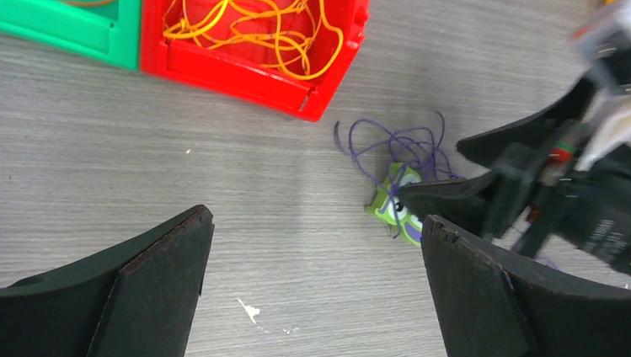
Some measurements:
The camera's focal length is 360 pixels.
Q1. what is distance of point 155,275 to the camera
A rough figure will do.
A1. Estimated at 10 cm.

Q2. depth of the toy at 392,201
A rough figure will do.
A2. Looks like 29 cm.

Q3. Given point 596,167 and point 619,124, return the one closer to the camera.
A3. Point 619,124.

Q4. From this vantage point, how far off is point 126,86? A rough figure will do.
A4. The depth is 25 cm.

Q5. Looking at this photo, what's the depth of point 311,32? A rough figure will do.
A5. 28 cm or so.

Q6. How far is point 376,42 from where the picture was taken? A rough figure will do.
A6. Approximately 31 cm.

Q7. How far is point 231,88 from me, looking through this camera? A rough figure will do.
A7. It's roughly 24 cm from the lens.

